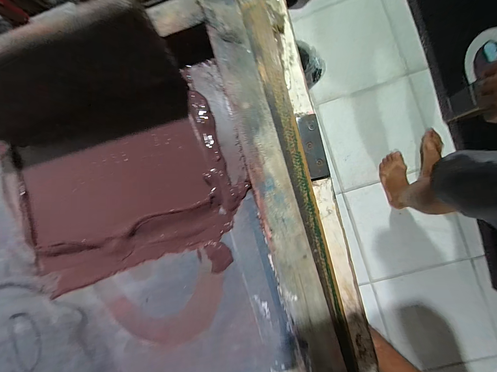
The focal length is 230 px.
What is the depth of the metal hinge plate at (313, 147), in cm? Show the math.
Edges: (305, 114), (321, 179)
Actual size ≈ 8.0 cm
Size in the image = sqrt((321 - 305)^2 + (179 - 114)^2) = 67 px
Depth = focal length * actual size / size in the image = 230 * 8.0 / 67 = 27.5 cm
